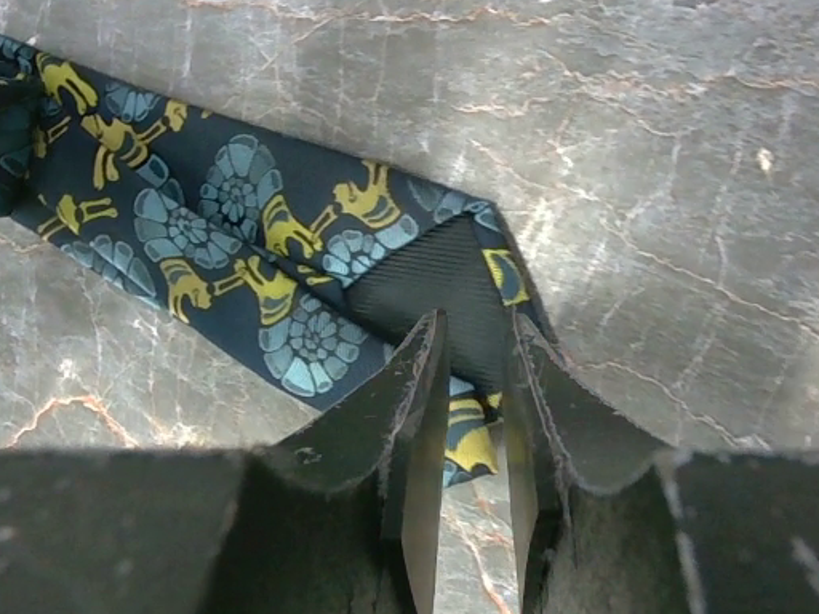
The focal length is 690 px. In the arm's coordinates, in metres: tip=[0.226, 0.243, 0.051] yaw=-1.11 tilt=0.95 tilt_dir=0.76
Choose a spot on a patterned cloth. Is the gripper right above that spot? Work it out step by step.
Patterned cloth: pixel (223, 216)
Spot straight below the gripper: (535, 311)
Gap right in the picture ≈ -0.103 m
Gap up in the picture ≈ 0.028 m
Picture right, in the arm's axes = (cos(yaw), sin(yaw)) = (cos(-1.11), sin(-1.11)) = (0.445, -0.896)
Picture up, in the arm's axes = (-sin(yaw), cos(yaw)) = (0.896, 0.445)
Move = gap right × picture right + gap up × picture up = -0.103 × (0.445, -0.896) + 0.028 × (0.896, 0.445) = (-0.021, 0.105) m
New position = tip + move = (0.226, 0.243) + (-0.021, 0.105) = (0.205, 0.348) m
Length of the move = √((-0.021)² + 0.105²) = 0.107 m
Lined up (within 0.02 m)? 0.107 ≥ 0.02, so no
